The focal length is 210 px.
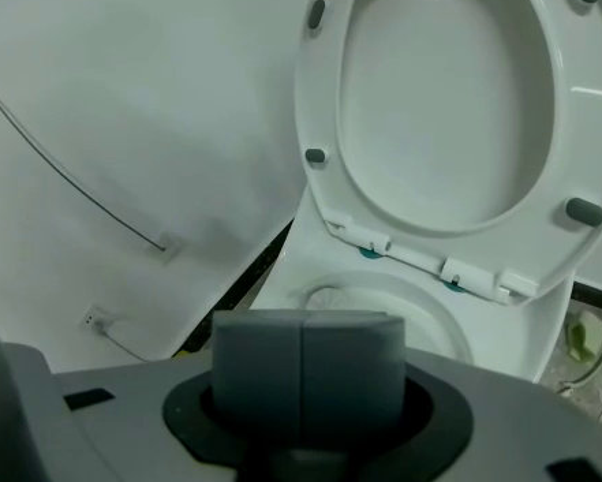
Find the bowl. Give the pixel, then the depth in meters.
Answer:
(441,317), 0.249 meters

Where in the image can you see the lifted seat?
(598, 96)

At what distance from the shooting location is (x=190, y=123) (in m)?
0.576

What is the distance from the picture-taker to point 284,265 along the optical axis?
1.210ft

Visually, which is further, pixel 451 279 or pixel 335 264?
pixel 335 264

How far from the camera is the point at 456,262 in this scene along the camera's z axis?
0.215 m

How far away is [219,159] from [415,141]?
2.199 feet

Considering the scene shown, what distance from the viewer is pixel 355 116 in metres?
0.228

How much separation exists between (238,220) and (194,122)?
0.390 m

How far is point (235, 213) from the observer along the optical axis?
31.20 inches

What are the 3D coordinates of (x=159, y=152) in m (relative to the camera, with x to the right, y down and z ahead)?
(-0.437, -0.265, 0.539)

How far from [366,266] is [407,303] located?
97 millimetres

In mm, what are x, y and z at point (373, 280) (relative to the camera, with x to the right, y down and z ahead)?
(121, 67, 327)

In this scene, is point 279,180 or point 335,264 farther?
point 279,180

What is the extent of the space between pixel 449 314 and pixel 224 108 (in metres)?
0.843

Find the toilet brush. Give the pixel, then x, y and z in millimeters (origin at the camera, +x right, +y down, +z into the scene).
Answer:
[324, 299], at (43, 111, 377)

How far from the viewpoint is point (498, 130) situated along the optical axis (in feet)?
0.437

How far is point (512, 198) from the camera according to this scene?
0.137m

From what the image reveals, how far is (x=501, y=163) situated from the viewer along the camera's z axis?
143 mm

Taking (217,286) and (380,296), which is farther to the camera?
(217,286)
